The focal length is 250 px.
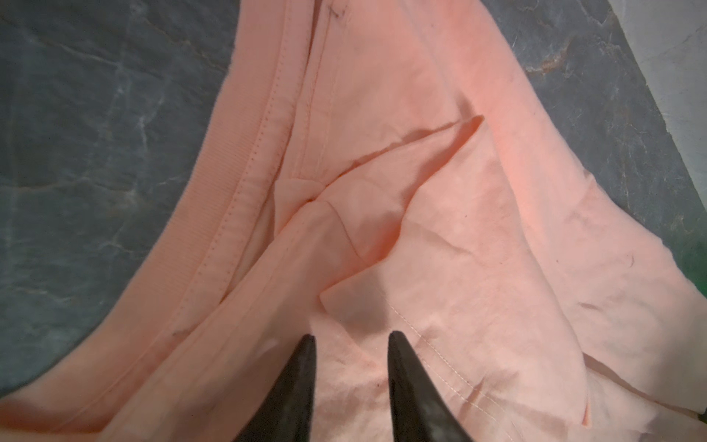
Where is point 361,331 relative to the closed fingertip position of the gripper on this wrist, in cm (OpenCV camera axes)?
(0.4, -0.5, 0.6)

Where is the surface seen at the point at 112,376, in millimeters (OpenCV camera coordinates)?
(-74, 48, 76)

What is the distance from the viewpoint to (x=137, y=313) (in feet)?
0.265

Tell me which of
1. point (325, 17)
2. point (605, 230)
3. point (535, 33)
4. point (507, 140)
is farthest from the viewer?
point (605, 230)

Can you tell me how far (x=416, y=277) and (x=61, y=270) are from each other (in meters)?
0.119

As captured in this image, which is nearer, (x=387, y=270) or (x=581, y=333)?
(x=387, y=270)

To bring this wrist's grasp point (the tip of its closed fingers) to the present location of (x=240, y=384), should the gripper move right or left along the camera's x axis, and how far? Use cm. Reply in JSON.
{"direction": "left", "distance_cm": 3.7}

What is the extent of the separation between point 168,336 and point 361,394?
2.96 inches

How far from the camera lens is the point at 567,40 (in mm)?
164

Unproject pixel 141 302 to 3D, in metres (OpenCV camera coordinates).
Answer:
(-0.069, 0.028, 0.081)

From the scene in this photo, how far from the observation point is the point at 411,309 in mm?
108

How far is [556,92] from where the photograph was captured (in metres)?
0.163

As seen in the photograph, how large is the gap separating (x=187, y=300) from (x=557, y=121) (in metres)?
0.226

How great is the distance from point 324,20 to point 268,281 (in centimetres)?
9.3

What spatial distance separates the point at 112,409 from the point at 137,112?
85 millimetres

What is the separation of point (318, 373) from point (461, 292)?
0.235ft

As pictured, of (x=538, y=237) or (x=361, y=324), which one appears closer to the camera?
(x=361, y=324)

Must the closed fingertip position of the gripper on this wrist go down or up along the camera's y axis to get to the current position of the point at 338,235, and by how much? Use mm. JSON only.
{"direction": "up", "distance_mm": 42}

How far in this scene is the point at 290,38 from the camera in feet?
0.305

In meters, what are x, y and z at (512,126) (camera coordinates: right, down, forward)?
(0.083, -0.041, 0.129)

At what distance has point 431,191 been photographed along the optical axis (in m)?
0.107

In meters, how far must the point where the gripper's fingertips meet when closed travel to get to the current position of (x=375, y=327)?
0.014

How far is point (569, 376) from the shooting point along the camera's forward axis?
0.476 feet

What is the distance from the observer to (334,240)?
0.310 ft

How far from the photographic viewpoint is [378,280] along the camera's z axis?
0.330ft

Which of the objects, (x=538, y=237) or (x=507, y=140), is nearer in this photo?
(x=507, y=140)

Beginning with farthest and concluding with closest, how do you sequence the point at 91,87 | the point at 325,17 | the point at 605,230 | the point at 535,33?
the point at 605,230
the point at 535,33
the point at 325,17
the point at 91,87
